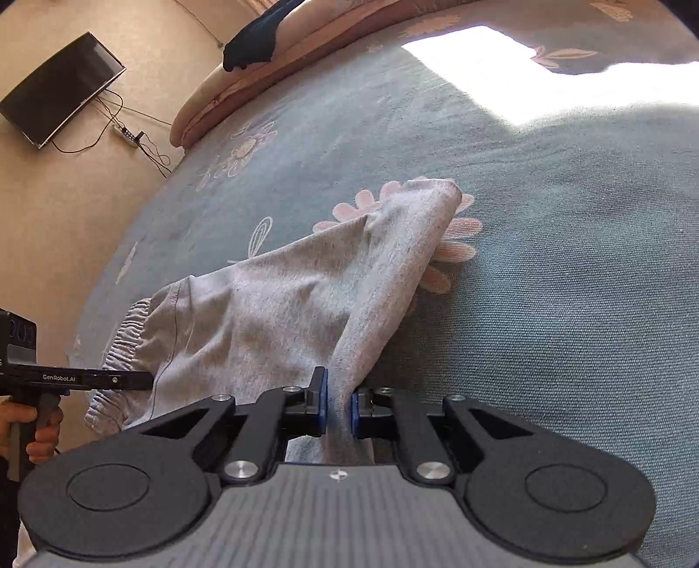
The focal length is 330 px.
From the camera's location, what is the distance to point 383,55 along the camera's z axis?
1.636 ft

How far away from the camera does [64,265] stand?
1.204 metres

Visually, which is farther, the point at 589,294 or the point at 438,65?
the point at 438,65

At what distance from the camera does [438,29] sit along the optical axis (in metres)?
0.451

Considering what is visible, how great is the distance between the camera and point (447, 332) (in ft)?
0.563

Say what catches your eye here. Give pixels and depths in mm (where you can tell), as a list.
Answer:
- dark flat screen (60, 88)
- dark garment (253, 34): 721 mm
- power strip (126, 133): 1414 mm
- shorts (305, 315): 177 mm

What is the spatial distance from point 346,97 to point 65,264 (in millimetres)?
1603

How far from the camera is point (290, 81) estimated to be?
0.787m

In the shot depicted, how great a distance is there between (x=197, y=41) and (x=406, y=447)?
284.6cm

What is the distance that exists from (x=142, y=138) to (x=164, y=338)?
1901mm

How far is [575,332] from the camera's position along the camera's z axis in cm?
12.8

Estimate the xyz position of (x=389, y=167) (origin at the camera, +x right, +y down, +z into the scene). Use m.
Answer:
(0.048, -0.126, 0.287)

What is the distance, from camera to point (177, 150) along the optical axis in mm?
1709

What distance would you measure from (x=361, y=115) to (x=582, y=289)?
14.09 inches

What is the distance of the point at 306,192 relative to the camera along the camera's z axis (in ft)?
1.123

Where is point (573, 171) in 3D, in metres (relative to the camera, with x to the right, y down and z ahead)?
(0.162, -0.089, 0.168)

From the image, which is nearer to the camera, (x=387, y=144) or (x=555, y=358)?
(x=555, y=358)

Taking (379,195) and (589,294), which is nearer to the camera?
(589,294)
